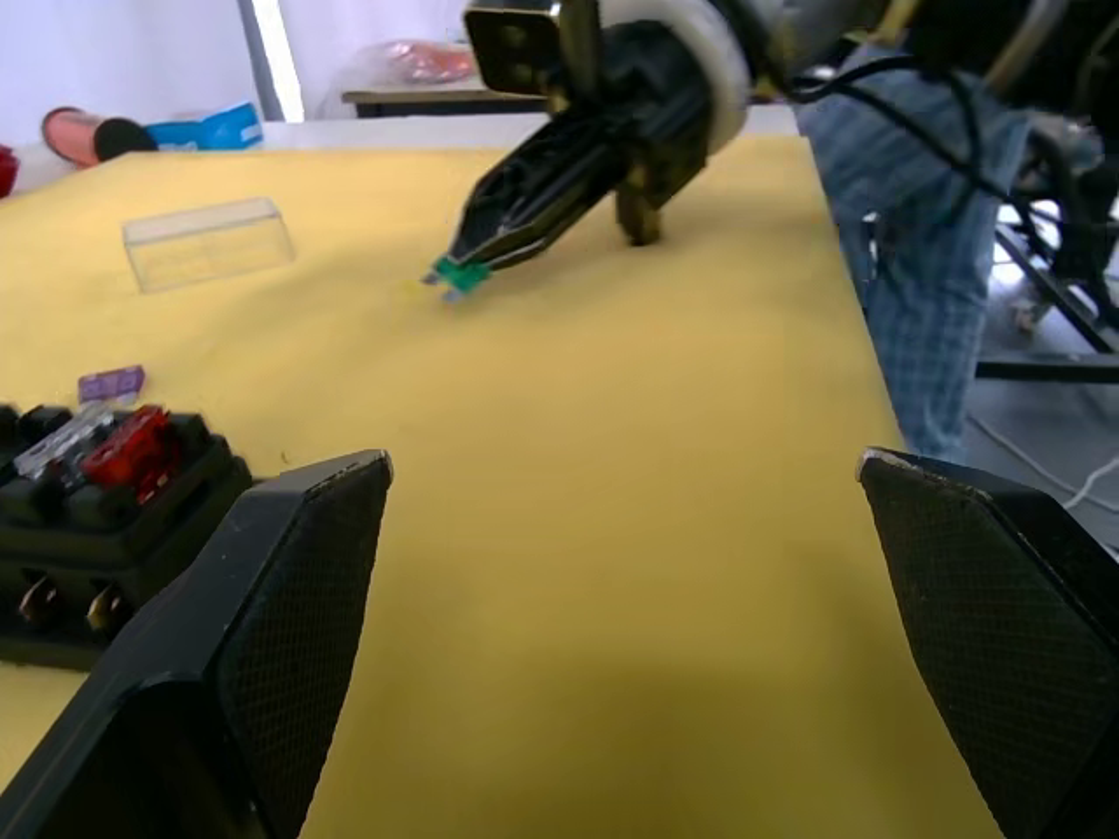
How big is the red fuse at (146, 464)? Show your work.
Real span ≈ 1.4 cm
Edges: (113, 431), (165, 483)
Span in pixels = sqrt((165 - 113)^2 + (483 - 431)^2) = 74 px
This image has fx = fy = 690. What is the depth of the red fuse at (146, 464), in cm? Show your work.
Distance = focal length * real span / span in pixels = 690 * 1.4 / 74 = 13.1 cm
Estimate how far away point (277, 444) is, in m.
0.194
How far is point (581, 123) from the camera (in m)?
0.242
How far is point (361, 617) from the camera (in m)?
0.087
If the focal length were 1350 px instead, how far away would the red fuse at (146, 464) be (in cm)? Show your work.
Distance = focal length * real span / span in pixels = 1350 * 1.4 / 74 = 25.5 cm
